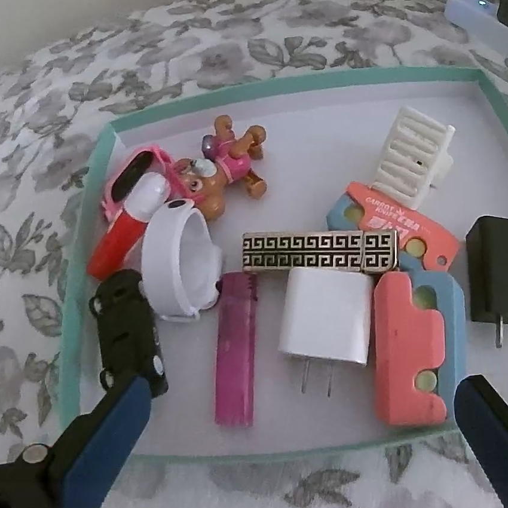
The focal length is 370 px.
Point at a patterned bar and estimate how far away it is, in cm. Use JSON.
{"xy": [320, 250], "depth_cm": 18.0}
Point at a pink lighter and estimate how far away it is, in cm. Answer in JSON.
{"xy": [236, 354], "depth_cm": 18.2}
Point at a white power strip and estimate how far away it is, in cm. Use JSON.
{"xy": [496, 26], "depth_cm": 26.8}
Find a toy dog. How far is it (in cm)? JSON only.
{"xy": [222, 173], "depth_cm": 21.0}
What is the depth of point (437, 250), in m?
0.180
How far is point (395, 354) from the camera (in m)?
0.156
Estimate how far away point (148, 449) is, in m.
0.175
